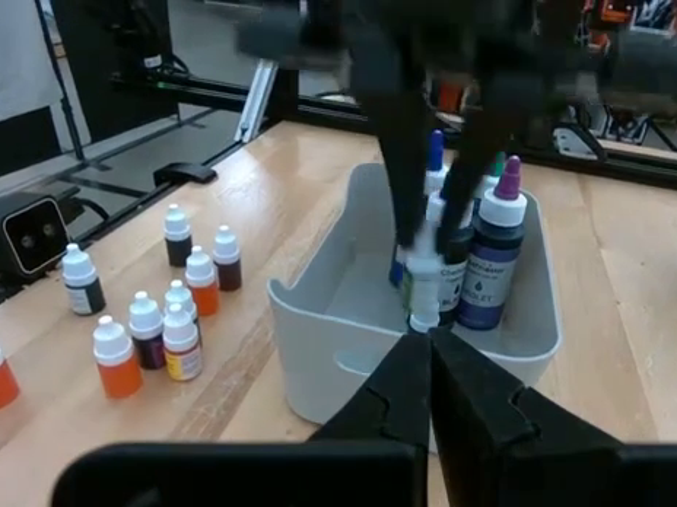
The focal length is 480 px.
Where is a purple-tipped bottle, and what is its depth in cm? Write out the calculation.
Position in the image: (501, 219)
Edge pixels: (474, 239), (520, 247)
Size in pixels = √((520 - 474)² + (247 - 239)²) = 47 px
Physical size ≈ 2.9 cm
Distance from the camera = focal length · physical size / size in pixels = 480 · 2.9 / 47 = 29.6 cm
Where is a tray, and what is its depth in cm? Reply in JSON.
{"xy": [352, 305], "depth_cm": 34.1}
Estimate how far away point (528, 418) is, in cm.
6.4
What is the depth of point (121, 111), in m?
2.60
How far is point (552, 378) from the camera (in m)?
0.30
